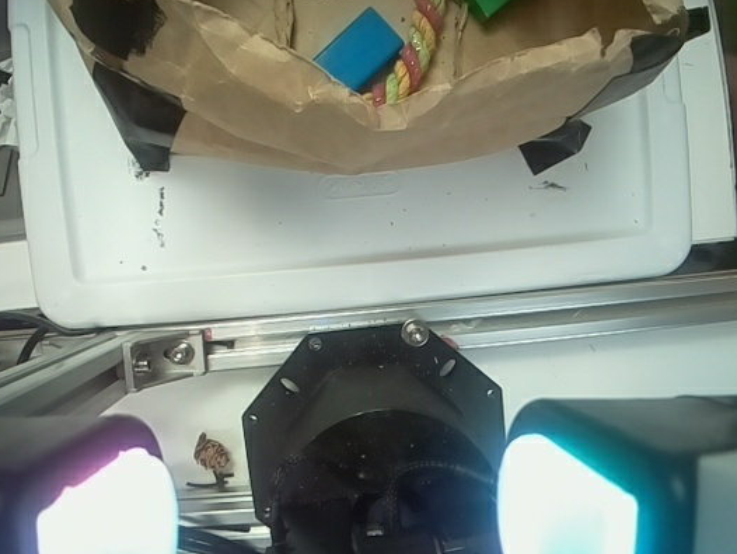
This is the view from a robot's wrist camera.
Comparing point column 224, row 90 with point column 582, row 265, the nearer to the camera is point column 224, row 90.
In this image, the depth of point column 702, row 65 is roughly thirty centimetres.
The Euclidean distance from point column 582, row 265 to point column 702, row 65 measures sixteen centimetres.
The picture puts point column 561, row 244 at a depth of twenty-nine centimetres.
